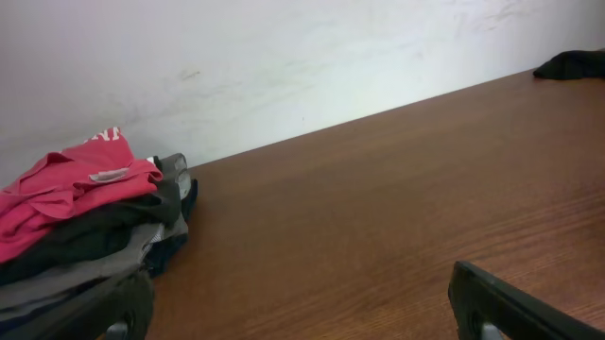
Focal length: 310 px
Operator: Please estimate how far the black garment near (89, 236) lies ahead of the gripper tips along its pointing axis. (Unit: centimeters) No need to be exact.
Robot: The black garment near (89, 236): 19 centimeters.
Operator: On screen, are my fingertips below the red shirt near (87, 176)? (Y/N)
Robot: Y.
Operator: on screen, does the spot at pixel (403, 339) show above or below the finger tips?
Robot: In the picture, the spot at pixel (403, 339) is below the finger tips.
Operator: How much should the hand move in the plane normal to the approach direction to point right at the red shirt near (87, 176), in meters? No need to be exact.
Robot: The sideways and vertical offset from the gripper's axis to the red shirt near (87, 176) is 0.25 meters left and 0.09 meters down.
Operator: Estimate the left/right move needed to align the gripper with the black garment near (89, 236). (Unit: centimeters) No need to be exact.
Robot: That's 23 centimeters left.
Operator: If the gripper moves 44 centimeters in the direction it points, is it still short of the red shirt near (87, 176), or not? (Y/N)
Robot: N.
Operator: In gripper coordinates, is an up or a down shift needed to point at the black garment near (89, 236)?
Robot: To aim directly at the black garment near (89, 236), the end effector must shift, in its own frame, down.
